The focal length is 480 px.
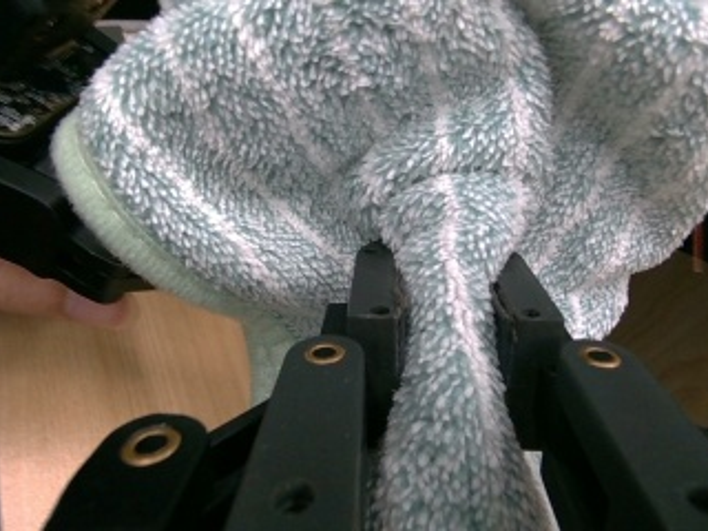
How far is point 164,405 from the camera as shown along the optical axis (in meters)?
0.207

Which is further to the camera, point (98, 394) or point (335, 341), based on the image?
point (98, 394)

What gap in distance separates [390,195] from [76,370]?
0.584 feet

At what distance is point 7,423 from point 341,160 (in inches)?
7.18

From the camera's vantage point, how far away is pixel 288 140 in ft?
0.303

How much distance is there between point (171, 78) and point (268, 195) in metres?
0.027

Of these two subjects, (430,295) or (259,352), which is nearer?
(430,295)

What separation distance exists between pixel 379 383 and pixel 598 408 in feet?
0.110

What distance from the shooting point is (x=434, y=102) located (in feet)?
0.304

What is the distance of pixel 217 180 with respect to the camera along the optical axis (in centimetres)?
9.5

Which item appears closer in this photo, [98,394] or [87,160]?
[87,160]

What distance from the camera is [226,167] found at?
0.094 meters

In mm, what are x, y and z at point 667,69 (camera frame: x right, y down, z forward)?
(57, -36, 83)

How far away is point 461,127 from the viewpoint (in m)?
0.092

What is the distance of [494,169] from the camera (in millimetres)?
93

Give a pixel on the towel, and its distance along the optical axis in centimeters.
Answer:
(425,142), 9.3 centimeters

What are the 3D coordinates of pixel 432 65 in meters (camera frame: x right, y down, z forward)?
(0.015, -0.037, 0.088)

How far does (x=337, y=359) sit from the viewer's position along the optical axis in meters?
0.072
